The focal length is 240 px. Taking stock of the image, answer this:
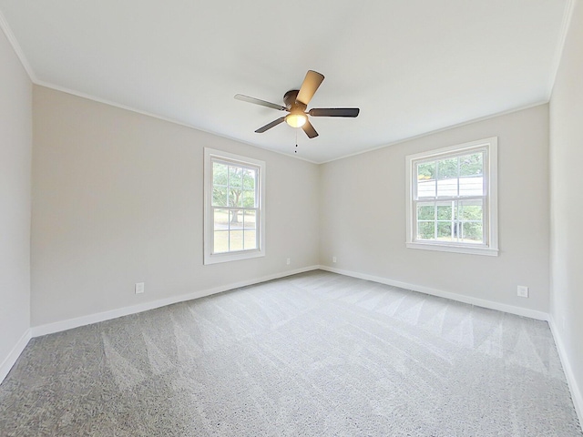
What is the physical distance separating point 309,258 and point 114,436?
4235mm

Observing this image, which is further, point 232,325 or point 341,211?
point 341,211

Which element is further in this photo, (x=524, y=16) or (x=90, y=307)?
(x=90, y=307)

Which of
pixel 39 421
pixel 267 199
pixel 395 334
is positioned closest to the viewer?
pixel 39 421

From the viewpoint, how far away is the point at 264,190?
14.4 feet

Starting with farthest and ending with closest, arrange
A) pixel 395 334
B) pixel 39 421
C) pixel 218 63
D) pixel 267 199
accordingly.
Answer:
pixel 267 199, pixel 395 334, pixel 218 63, pixel 39 421

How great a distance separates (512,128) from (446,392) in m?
3.14

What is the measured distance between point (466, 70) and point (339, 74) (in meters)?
1.15

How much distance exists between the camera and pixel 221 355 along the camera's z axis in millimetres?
2076

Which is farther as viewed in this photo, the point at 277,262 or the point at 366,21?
the point at 277,262

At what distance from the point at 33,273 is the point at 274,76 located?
3044 millimetres

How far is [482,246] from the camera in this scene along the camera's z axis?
10.5ft

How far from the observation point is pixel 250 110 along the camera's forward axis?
290 centimetres

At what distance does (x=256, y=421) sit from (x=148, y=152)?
3.15 metres

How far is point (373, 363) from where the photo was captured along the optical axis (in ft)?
6.43

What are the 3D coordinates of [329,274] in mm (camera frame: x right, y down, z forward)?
(789, 1169, 4938)

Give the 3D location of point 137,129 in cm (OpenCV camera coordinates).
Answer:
(-196, -112, 300)

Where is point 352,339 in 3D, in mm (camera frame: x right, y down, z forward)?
(603, 1202, 2355)

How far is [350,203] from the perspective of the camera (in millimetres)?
4805

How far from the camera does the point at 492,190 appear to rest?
309 cm

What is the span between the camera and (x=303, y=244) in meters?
5.16

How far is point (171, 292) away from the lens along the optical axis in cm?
327

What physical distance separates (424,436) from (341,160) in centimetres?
443
